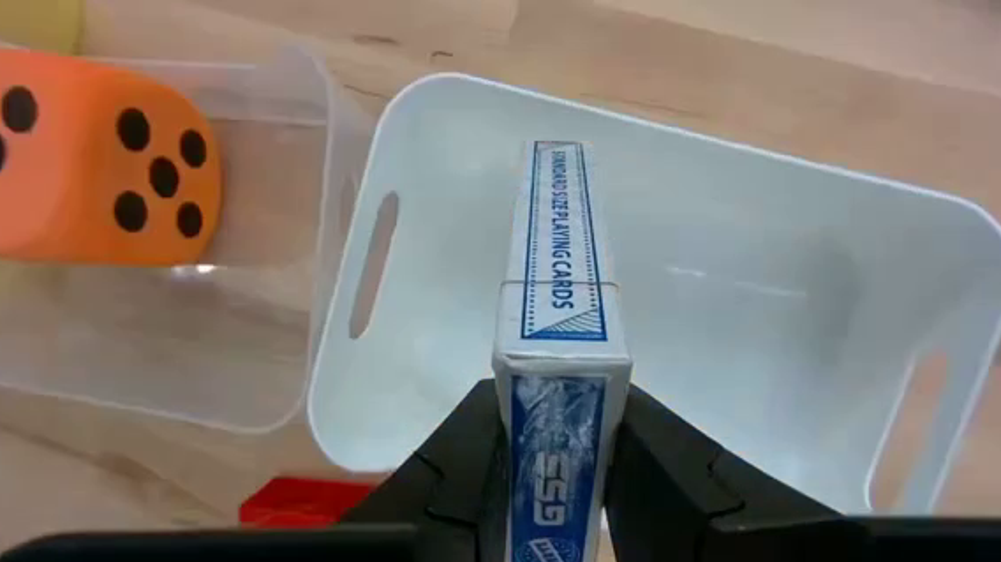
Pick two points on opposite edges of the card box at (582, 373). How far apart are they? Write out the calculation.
Physical size ≈ 1.9 cm
Endpoints: (496, 373), (630, 373)
Size in the image = 630 − 496 = 134 px
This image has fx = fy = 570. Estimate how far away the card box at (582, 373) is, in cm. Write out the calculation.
Depth = focal length × physical size ÷ size in the image = 570 × 1.9 ÷ 134 = 8.1 cm
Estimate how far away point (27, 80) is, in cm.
20.9
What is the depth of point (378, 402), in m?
0.237
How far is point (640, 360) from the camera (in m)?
0.256
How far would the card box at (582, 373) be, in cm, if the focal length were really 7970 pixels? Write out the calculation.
Depth = focal length × physical size ÷ size in the image = 7970 × 1.9 ÷ 134 = 113.0 cm
